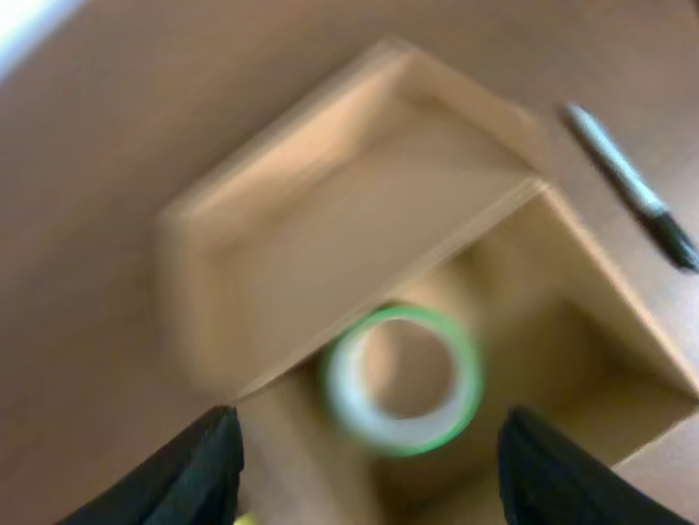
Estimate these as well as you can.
How far forward until the jaws are level with the box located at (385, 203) in centimeters? Answer in a sentence.
Along the gripper's pointing direction, the box lies ahead of the fingertips by 20.1 cm.
Verify: TCP axis passes within 0.9 cm of the box.
No
